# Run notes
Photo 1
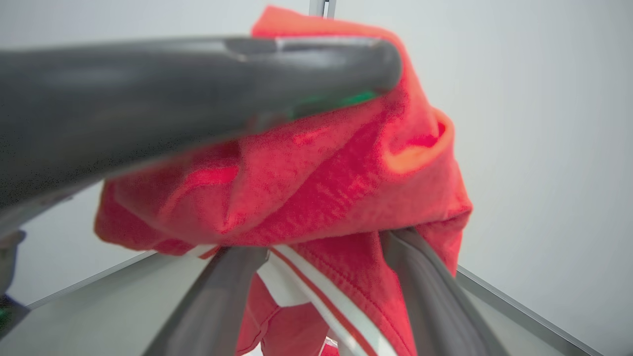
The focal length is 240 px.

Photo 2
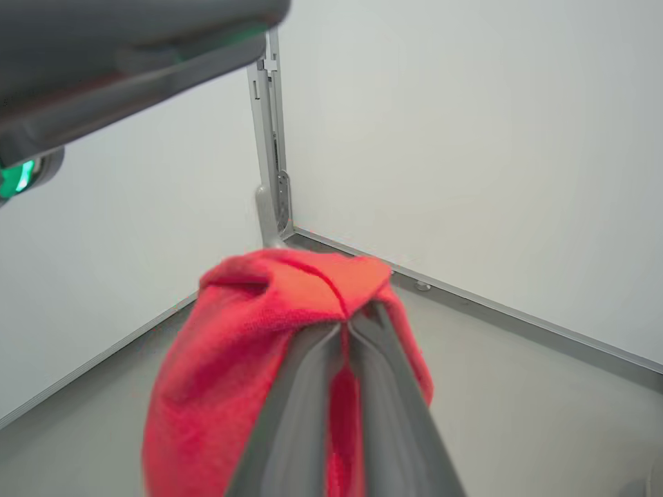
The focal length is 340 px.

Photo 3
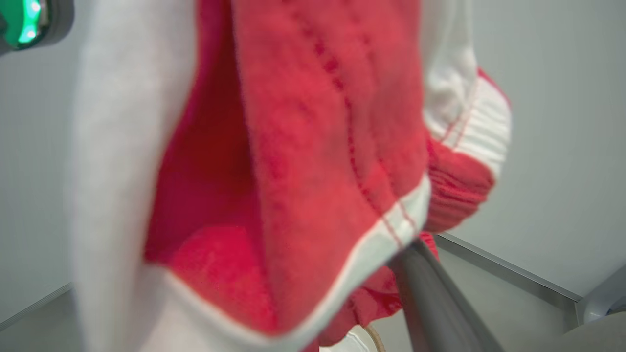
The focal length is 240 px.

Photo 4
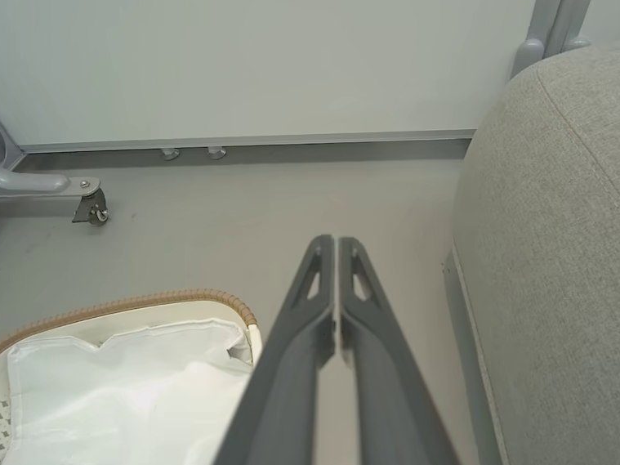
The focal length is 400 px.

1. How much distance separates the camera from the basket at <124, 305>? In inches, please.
About 17.1 in
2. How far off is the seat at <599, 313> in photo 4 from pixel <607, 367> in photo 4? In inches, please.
About 1.1 in
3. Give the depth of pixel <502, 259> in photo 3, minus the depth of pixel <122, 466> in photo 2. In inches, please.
3.4 in
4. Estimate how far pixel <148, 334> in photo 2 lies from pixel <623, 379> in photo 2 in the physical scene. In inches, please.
About 38.2 in
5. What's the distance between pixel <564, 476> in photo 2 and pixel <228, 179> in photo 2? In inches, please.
About 30.3 in
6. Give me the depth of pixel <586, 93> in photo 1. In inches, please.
About 15.4 in
